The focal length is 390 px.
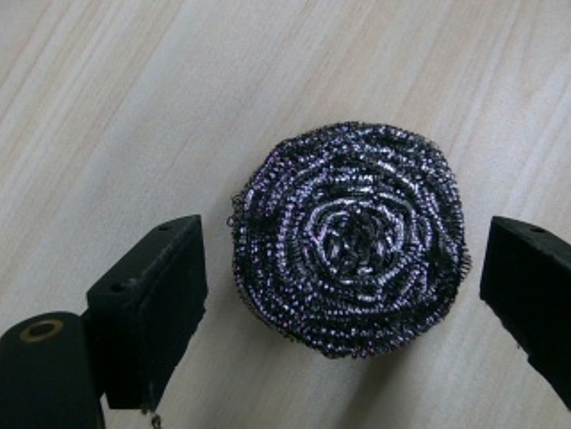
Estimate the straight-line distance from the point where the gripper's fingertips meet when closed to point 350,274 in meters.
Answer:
0.03

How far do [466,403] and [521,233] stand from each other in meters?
0.07

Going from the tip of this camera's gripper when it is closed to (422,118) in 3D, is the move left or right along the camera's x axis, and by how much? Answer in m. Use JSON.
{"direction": "right", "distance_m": 0.029}

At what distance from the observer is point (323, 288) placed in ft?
0.28

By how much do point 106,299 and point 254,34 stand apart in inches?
4.02

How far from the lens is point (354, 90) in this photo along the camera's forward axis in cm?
13.0

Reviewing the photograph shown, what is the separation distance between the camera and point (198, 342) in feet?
0.40

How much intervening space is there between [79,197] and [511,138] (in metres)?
0.14

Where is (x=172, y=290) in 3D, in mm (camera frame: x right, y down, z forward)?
(-22, 15, 79)

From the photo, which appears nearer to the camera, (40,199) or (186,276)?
(186,276)

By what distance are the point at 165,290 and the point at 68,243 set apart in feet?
0.22

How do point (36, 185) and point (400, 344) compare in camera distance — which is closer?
point (400, 344)

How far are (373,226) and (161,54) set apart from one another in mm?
95

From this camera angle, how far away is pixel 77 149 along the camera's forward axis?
5.08 inches

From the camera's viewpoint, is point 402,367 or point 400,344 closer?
point 400,344

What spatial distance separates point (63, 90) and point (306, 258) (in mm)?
103

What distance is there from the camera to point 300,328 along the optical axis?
87 millimetres

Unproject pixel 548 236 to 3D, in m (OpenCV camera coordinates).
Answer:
(0.057, 0.005, 0.080)

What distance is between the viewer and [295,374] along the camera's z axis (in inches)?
4.73

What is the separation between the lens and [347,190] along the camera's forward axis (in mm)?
86

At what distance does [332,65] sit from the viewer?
0.13 metres

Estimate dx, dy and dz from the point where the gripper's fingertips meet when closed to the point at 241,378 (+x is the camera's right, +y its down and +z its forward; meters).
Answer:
(-0.030, 0.043, 0.008)

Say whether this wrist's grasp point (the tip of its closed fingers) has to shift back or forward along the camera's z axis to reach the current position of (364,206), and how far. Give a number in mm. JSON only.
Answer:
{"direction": "back", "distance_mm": 27}

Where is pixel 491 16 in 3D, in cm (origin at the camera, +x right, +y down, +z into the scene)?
(7.3, -7.0, 13.2)

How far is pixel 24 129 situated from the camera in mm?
130
